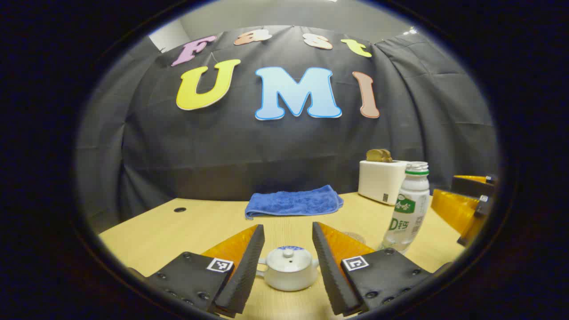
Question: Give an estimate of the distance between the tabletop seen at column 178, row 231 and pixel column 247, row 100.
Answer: 64.4 cm or so.

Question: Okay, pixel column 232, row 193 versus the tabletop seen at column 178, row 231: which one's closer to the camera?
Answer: I'd say the tabletop seen at column 178, row 231.

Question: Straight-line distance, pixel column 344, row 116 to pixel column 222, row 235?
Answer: Just about 70.6 cm.

